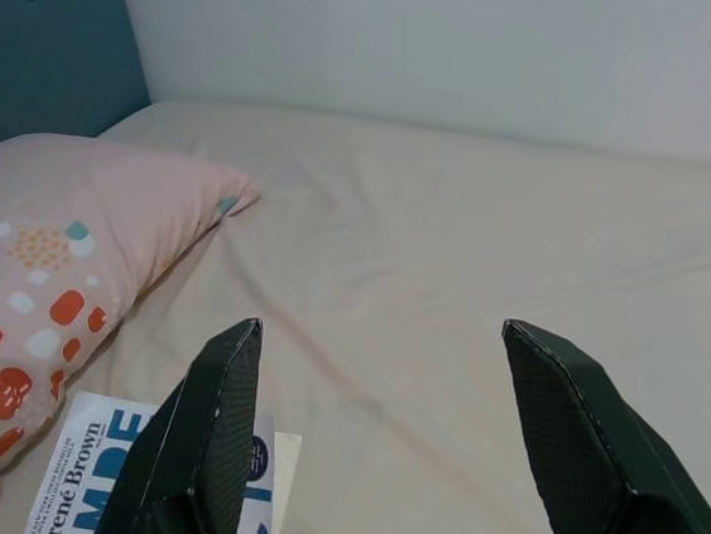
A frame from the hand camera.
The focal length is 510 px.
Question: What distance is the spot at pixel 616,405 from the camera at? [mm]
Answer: 79 mm, roughly.

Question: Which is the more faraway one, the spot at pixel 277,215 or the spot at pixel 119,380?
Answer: The spot at pixel 277,215 is deeper.

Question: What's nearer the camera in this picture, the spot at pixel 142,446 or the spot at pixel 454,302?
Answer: It's the spot at pixel 142,446.

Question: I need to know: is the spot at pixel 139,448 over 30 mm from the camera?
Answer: yes

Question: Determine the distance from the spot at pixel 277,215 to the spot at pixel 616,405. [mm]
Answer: That's roughly 696 mm.

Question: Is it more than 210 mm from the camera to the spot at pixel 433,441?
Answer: yes

